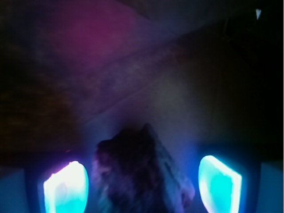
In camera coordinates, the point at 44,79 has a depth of 10 centimeters.
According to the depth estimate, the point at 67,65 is 10 centimeters from the camera.
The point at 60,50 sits 10 centimeters from the camera.
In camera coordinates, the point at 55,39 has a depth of 10 centimeters.
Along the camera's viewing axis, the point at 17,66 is 9 centimeters out.
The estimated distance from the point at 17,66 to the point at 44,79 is 2 centimeters.
